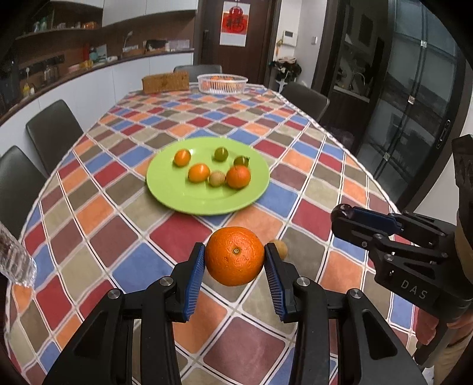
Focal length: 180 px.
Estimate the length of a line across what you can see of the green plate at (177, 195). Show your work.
Physical size: about 21.6 cm
Opposite edges: (145, 176), (270, 176)
Size in the image = 270 - 145 = 125 px
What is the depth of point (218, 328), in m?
0.160
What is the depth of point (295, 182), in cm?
33.9
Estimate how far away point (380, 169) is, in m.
1.063
